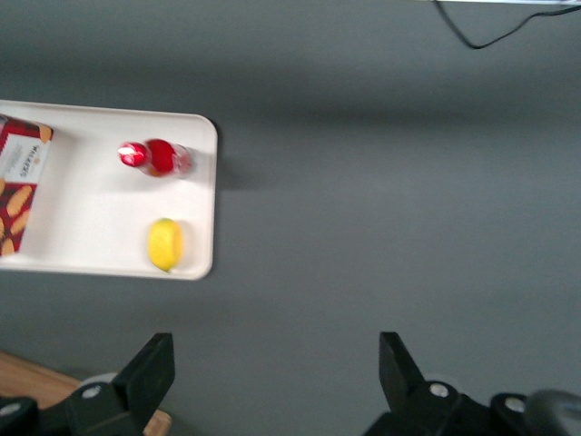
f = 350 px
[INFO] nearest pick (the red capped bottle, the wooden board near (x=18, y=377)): The red capped bottle
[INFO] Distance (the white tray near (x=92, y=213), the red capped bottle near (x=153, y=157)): 212 mm
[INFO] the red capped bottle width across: 50 mm
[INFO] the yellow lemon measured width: 50 mm
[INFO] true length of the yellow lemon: 83 mm
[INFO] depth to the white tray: 576 mm
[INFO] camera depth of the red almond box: 514 mm
